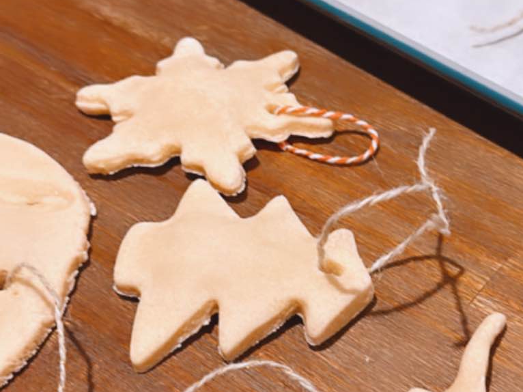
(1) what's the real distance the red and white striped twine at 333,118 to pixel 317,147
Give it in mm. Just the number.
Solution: 11
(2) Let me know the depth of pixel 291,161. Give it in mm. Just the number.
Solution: 383
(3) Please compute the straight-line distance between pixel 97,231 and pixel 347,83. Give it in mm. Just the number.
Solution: 102
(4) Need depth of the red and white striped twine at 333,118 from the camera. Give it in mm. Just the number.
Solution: 384
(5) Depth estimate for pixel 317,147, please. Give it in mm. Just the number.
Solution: 387
